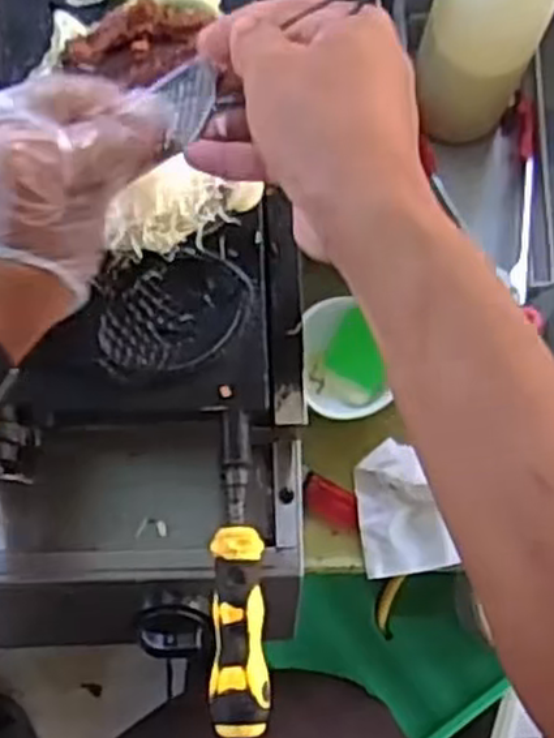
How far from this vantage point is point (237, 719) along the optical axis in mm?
498

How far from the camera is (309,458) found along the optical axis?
735mm

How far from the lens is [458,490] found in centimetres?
38.9

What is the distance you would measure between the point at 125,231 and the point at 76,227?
3.78 inches

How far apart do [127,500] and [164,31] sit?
284 millimetres

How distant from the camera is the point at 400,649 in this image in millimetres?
878

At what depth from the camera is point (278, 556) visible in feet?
1.890

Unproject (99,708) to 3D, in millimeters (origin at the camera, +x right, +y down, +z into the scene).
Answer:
(-263, 500, 1306)

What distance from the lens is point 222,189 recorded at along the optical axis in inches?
22.72

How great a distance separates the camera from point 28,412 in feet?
1.773

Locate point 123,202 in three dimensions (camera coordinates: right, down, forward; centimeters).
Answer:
(-8.7, -9.0, 56.0)

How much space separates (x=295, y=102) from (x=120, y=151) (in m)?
0.112

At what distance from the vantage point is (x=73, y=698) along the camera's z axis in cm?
130.8

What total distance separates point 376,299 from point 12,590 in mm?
327

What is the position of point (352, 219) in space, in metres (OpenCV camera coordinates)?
(0.031, -0.058, 0.398)

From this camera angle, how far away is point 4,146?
44.5 cm

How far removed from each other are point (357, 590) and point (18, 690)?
2.212 ft

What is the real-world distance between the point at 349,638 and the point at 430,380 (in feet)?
1.843
